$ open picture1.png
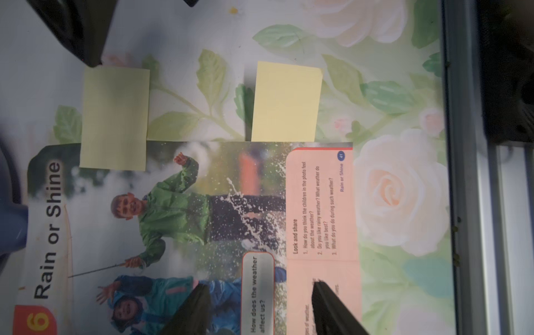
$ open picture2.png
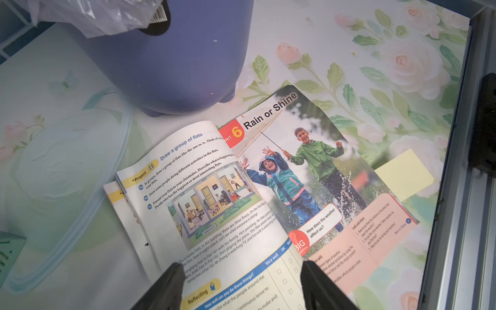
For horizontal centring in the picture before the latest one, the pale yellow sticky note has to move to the right.
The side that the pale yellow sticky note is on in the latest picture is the right.
